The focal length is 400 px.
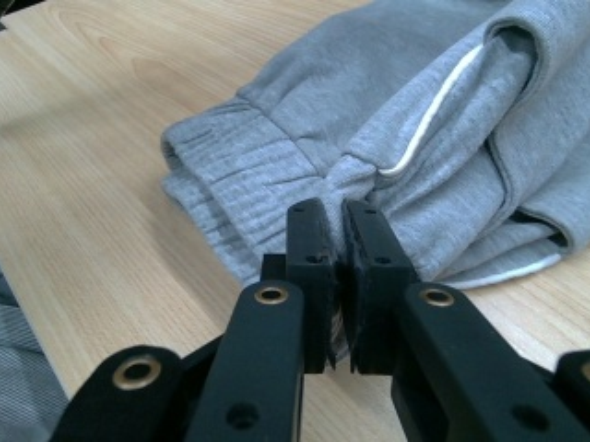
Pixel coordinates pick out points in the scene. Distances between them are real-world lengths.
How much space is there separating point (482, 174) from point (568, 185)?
0.051m

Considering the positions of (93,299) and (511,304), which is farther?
(93,299)

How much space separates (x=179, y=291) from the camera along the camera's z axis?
0.168m

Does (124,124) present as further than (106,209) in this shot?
Yes

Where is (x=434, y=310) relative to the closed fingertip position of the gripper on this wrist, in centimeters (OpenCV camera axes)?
(1.4, 0.9, -4.3)

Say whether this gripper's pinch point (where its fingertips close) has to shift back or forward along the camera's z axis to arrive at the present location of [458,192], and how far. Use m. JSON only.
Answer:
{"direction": "forward", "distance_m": 0.036}

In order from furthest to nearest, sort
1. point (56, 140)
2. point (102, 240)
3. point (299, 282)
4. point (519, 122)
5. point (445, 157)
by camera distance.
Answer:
point (56, 140) → point (102, 240) → point (519, 122) → point (445, 157) → point (299, 282)

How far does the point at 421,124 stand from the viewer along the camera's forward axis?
0.131 meters

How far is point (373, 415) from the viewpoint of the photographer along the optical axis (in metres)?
0.129

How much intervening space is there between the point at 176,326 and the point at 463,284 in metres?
0.113

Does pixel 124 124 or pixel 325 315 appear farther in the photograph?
pixel 124 124

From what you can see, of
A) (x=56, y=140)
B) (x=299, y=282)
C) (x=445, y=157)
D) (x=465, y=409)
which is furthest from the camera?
(x=56, y=140)

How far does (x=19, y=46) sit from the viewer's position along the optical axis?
13.46 inches

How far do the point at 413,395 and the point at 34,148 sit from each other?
0.261m

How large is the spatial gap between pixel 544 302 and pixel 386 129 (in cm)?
8.9

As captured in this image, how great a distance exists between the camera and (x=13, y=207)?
21.2 cm

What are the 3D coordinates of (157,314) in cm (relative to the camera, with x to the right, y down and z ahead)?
(-5.5, 3.8, 16.2)

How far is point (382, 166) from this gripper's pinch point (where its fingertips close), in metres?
0.033

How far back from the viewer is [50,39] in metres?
0.344

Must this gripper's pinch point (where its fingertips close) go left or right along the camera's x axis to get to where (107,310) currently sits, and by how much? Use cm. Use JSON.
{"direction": "left", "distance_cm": 8.7}

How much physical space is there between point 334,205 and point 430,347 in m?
0.068

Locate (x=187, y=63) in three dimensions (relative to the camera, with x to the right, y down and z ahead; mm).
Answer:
(-78, -115, 291)

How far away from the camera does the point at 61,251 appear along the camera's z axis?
0.618ft

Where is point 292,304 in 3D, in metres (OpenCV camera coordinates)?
(0.000, 0.015, 0.072)

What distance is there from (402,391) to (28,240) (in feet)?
0.636

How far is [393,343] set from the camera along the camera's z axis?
82 millimetres

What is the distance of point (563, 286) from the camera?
151 millimetres
